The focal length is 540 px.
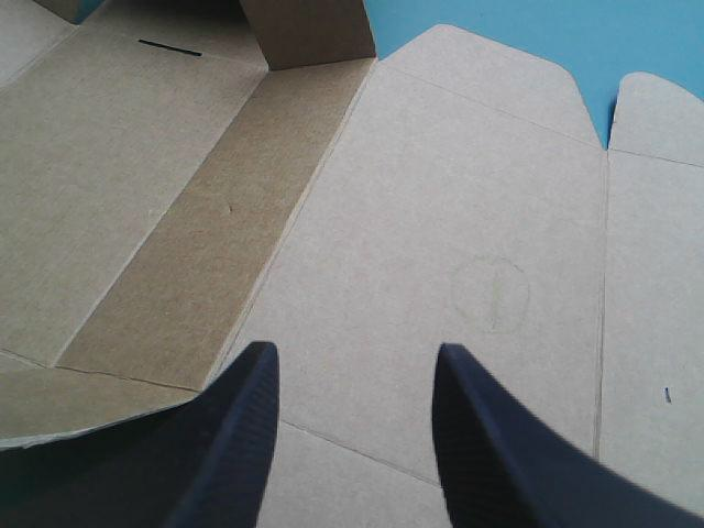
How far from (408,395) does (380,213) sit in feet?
0.41

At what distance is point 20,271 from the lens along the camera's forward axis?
1.044 ft

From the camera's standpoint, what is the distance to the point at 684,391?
289 mm

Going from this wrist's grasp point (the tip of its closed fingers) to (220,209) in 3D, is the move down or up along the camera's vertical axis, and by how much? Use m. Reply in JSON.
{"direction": "up", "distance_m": 0.051}

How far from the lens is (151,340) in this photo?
29.0 centimetres

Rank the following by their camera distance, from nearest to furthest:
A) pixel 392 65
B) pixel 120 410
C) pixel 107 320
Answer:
pixel 120 410 → pixel 107 320 → pixel 392 65

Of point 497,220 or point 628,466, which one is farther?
point 497,220

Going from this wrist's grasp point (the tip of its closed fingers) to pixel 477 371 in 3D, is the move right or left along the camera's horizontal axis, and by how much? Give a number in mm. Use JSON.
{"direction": "right", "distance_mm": 23}

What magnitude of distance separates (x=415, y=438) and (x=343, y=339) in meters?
0.06

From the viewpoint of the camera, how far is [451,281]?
326mm

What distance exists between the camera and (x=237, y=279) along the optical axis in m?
0.32

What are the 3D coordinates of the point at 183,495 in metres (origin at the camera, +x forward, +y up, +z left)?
(0.065, -0.030, 0.020)

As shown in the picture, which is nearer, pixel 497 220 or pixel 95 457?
pixel 95 457

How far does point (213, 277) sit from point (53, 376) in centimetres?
9.3

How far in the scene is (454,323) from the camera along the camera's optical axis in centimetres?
30.8

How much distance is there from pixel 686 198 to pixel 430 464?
0.26 meters

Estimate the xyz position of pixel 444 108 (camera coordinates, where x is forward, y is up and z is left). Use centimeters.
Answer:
(42.9, 10.3, -7.4)

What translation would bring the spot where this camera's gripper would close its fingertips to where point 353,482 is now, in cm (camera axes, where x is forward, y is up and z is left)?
(13.2, -8.1, 0.0)

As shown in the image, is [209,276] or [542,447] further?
[209,276]

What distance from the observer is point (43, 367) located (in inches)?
11.16

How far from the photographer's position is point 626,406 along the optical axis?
0.28 meters

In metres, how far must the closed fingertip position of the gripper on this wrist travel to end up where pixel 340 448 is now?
0.16

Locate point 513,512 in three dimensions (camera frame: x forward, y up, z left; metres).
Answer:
(0.070, -0.035, -0.021)

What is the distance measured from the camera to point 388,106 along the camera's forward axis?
429 millimetres

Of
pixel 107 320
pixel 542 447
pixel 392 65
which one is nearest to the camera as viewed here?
pixel 542 447

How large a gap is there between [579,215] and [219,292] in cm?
23.7

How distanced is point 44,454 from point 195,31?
0.36 m
